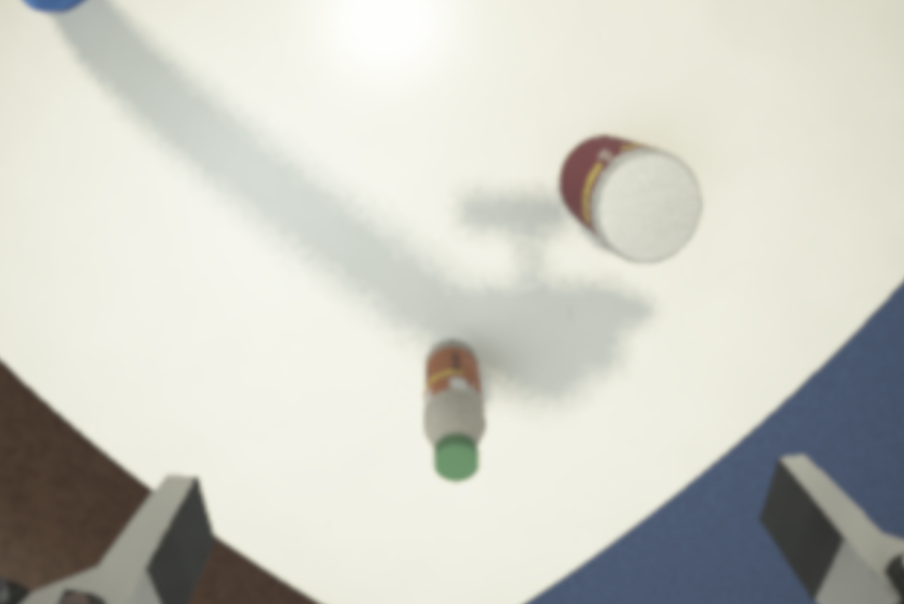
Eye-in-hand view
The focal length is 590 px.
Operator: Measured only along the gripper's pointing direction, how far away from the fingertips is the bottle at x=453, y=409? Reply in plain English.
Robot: Measured along the approach axis, the fingertips are short of the bottle at x=453, y=409 by 263 mm.
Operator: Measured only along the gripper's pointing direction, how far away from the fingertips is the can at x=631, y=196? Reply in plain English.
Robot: Measured along the approach axis, the fingertips are short of the can at x=631, y=196 by 260 mm.
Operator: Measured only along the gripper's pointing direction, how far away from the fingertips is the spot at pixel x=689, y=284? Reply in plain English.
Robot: Measured along the approach axis, the fingertips are short of the spot at pixel x=689, y=284 by 372 mm.
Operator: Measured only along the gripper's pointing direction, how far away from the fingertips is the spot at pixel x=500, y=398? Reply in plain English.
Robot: Measured along the approach axis, the fingertips are short of the spot at pixel x=500, y=398 by 374 mm.
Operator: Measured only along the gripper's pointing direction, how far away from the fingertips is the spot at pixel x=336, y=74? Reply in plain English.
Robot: Measured along the approach axis, the fingertips are short of the spot at pixel x=336, y=74 by 368 mm.
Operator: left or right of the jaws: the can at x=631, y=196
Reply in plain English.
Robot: For alignment with the can at x=631, y=196, the direction of travel is right.
